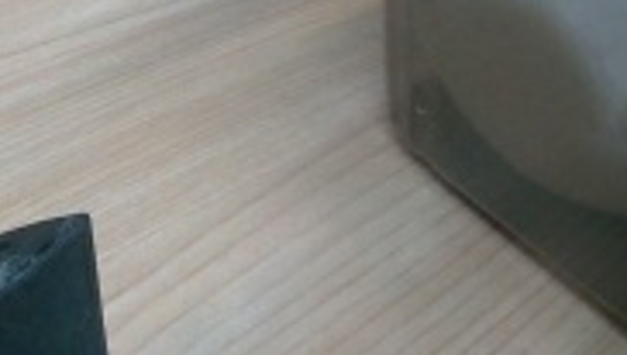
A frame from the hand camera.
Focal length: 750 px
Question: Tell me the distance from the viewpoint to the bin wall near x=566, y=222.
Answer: around 171 mm

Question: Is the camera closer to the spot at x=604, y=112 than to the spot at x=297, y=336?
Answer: yep

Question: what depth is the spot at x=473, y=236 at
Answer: around 192 mm

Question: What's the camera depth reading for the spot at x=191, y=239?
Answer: around 193 mm

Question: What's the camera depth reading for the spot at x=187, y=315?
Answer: around 178 mm

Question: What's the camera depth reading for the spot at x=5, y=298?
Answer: around 73 mm

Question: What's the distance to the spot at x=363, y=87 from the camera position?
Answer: around 232 mm

